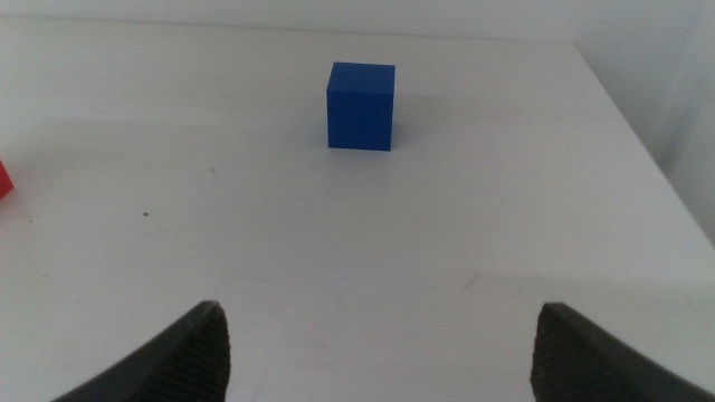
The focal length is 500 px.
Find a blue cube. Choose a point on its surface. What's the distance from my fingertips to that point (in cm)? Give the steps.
Where the fingertips would meet: at (385, 334), depth: about 11.9 cm
Blue cube: at (361, 84), depth: about 39.0 cm
Ahead = object depth - fingertip depth = 39.0 - 11.9 = 27.1 cm
Right of the fingertips: about -0.4 cm
Down from the fingertips: about -12.1 cm
Total distance = sqrt(ahead^2 + right^2 + down^2) = sqrt(27.1^2 + (-0.4)^2 + (-12.1)^2) = 29.7 cm
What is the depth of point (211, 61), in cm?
54.6
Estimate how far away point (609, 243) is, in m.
0.337
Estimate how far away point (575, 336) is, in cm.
9.9
